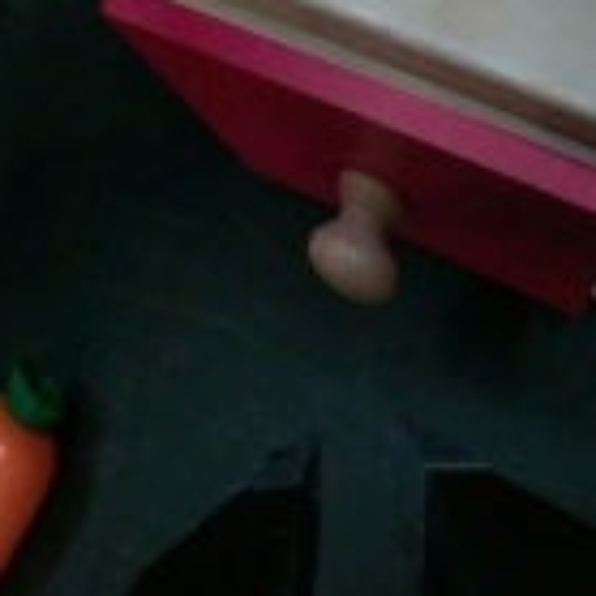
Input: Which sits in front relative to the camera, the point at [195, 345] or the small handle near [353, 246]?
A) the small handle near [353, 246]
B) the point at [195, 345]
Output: A)
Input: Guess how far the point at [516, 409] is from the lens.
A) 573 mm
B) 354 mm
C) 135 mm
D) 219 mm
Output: D)
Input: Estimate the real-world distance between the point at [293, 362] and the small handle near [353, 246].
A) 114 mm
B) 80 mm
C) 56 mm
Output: B)
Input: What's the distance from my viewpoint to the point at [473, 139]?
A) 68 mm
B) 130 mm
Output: B)
